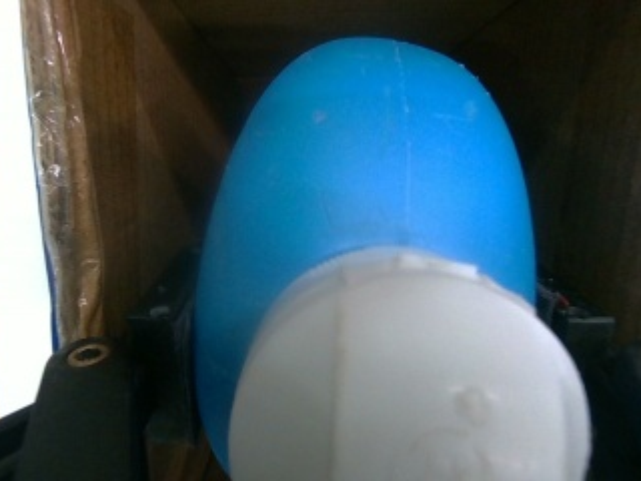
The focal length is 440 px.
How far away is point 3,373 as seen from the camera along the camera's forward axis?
0.792 ft

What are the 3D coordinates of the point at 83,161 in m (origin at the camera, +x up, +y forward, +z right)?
(0.012, 0.066, -0.037)

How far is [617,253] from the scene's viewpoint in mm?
81

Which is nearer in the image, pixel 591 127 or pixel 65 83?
pixel 65 83

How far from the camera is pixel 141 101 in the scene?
9.0 cm

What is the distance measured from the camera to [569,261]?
0.086 meters

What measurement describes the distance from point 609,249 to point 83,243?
92mm

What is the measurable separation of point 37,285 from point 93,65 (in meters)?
0.211

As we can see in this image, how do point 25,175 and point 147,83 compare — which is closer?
point 147,83

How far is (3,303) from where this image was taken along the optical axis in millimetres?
235

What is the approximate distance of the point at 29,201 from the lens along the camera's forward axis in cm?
22.7

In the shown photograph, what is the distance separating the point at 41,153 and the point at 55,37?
1.7 cm

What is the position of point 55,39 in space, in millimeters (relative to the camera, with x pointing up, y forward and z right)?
(29, 60, -38)

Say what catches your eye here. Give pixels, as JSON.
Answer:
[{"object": "blue bottle", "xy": [371, 189]}]

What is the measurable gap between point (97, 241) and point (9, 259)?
0.216 metres

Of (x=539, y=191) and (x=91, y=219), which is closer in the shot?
(x=91, y=219)

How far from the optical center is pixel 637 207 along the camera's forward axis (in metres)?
0.078

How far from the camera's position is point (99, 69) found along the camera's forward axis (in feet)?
0.233
